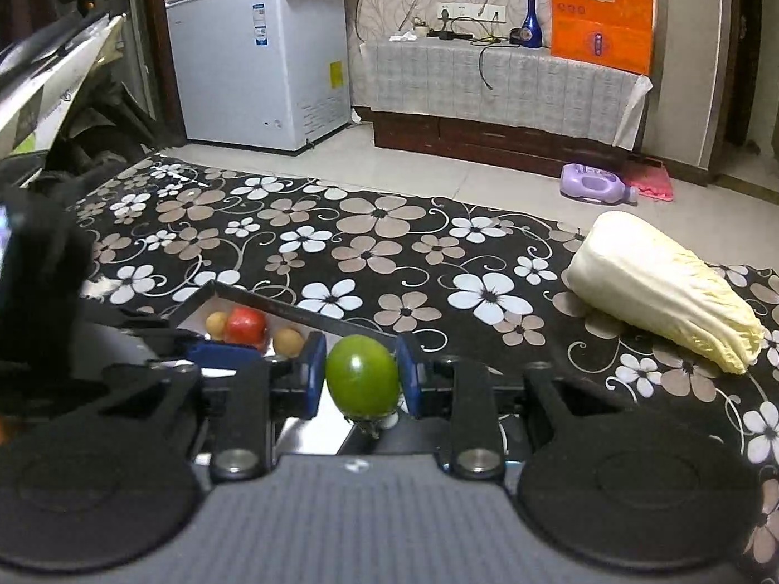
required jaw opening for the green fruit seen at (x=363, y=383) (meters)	0.028
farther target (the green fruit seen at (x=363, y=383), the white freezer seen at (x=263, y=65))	white freezer
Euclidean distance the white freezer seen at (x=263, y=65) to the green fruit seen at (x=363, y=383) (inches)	73.0
